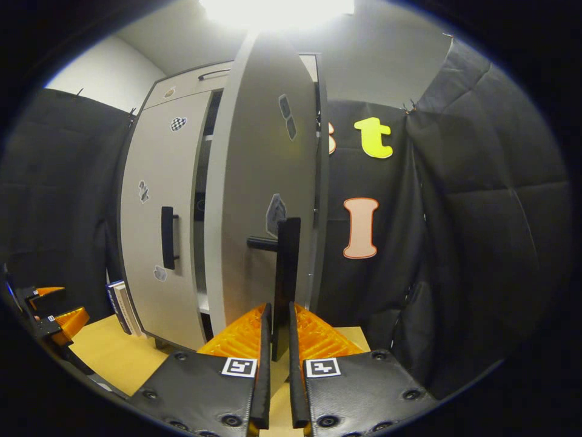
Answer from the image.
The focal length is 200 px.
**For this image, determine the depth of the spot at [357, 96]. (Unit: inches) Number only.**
36.7

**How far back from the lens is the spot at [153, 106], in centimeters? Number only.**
31.8

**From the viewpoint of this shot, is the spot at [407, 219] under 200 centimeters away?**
yes

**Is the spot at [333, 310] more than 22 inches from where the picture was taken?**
yes

